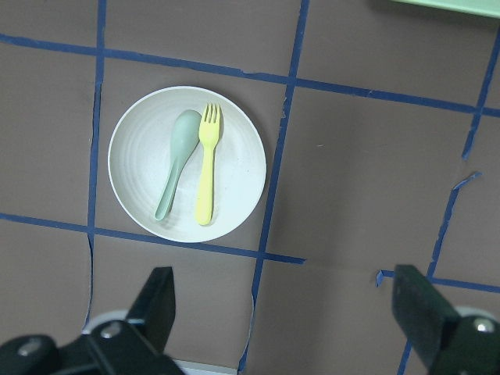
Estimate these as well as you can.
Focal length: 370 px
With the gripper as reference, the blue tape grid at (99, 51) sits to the left.
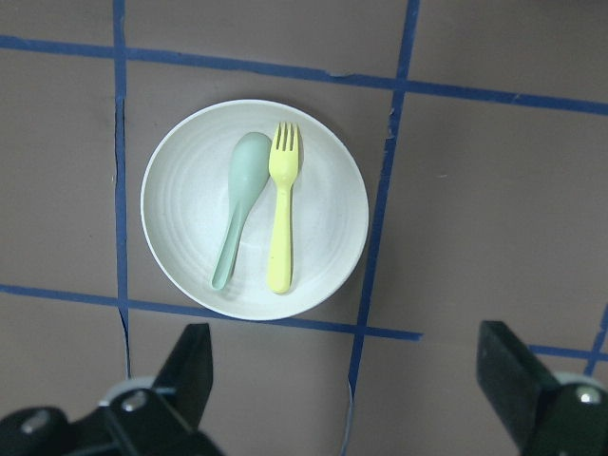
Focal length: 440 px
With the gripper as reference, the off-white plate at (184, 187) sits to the left.
